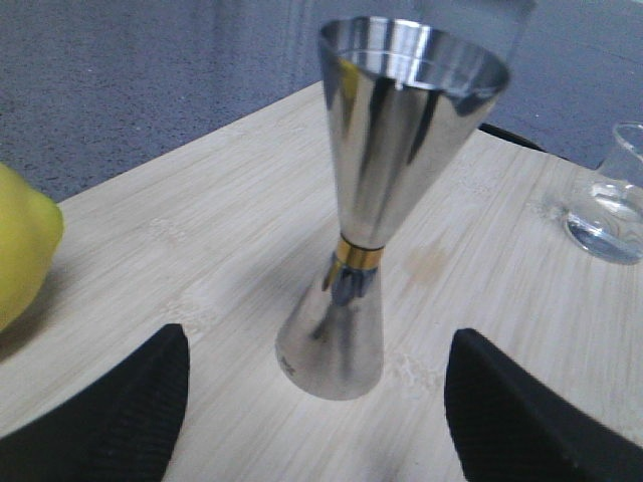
**Can you tell if the surface at column 83, row 181 is closer to the camera than the surface at column 171, row 366? Write 1 for yes and 0 for no.**
0

**Would you say the surface at column 514, row 409 sits under 20 cm away from the camera? Write 1 for yes and 0 for no.**
1

**I'd like the distance from the camera to the surface at column 518, row 78. Report lengths in centimeters.**
Around 53.9 cm.

**Estimate the true distance between the surface at column 83, row 181 and the surface at column 281, row 178. Report lengths in centimeters.**
It comes to 10.5 cm.

**Which of these two is further from the camera: the surface at column 587, row 212, the surface at column 426, row 349?**
The surface at column 587, row 212, I'd say.

**Taking 60 cm as the threshold, is the surface at column 281, row 178 beyond it from the camera? Write 1 for yes and 0 for no.**
0

